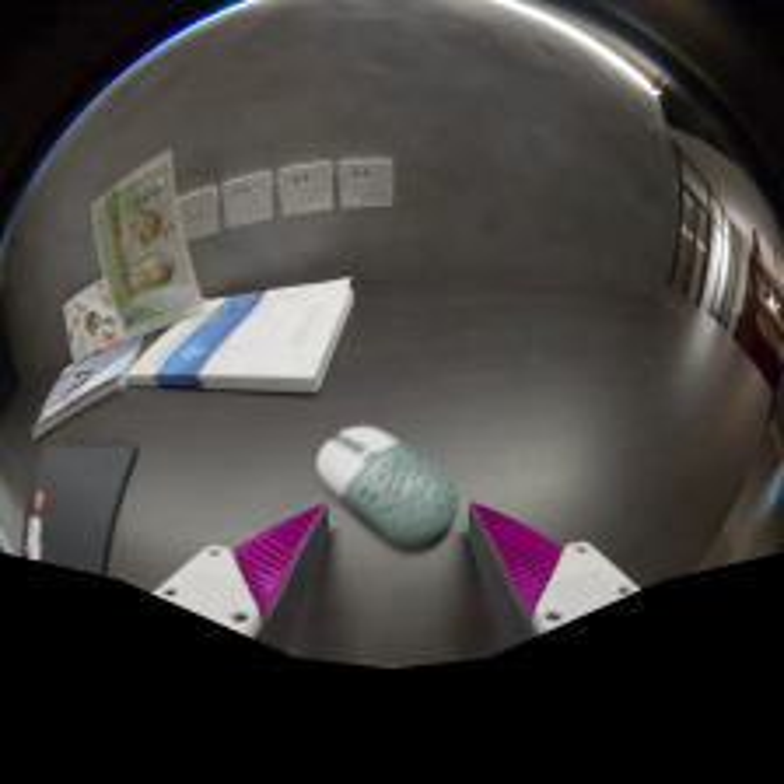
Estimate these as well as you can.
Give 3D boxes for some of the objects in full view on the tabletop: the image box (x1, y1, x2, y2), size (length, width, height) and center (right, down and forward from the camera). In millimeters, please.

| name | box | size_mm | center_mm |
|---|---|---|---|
| green and white computer mouse | [315, 427, 458, 546] | [106, 59, 27] | [-5, 65, 208] |

